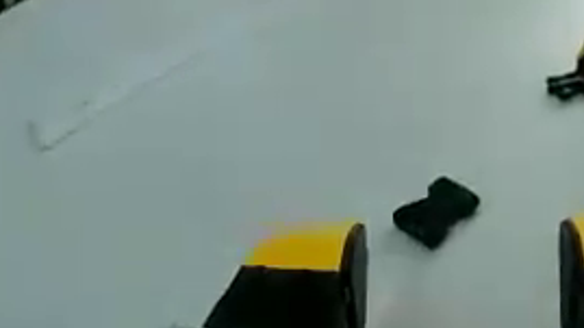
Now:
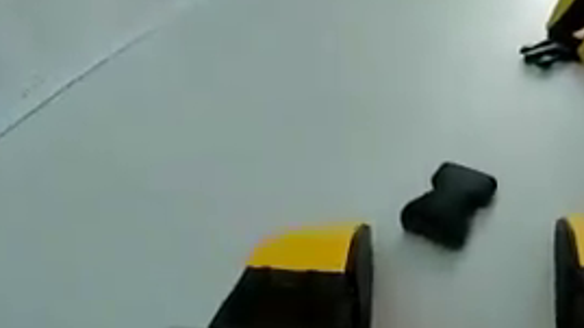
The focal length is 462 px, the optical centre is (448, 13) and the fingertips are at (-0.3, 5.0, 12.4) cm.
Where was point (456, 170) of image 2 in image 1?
[448, 184]
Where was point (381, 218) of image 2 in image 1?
[379, 219]
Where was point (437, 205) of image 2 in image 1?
[429, 212]
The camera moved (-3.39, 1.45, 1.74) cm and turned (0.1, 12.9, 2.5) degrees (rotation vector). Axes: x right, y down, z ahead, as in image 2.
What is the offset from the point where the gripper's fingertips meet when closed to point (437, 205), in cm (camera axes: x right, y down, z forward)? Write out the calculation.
In image 1: (429, 212)
Lens distortion: significant, but it mostly cancels in the depth
With the camera's turn undone = (429, 212) rotated by (-0.1, -12.9, -2.5) degrees = (331, 223)
Disparity in x = 331 - 437 = -106 px
Pixels from centre = 331 - 448 = -117 px
Depth = (focal length * move right - pixels from centre * move ahead) / disparity = (462 * (-3.39) - (-117) * 1.74) / (-106) = (-1566.18 - (-203.58)) / (-106) = -1362.6 / (-106) = 12.9 cm
Right of the camera ≈ -0.3 cm
Down from the camera ≈ 5.7 cm
From the fingertips = (right, down, depth) - fingertips = (-0.3, 5.7, 12.9) - (-0.3, 5.0, 12.4) = (0.0, 0.7, 0.5) cm
Would closing now pinch that exact spot? yes
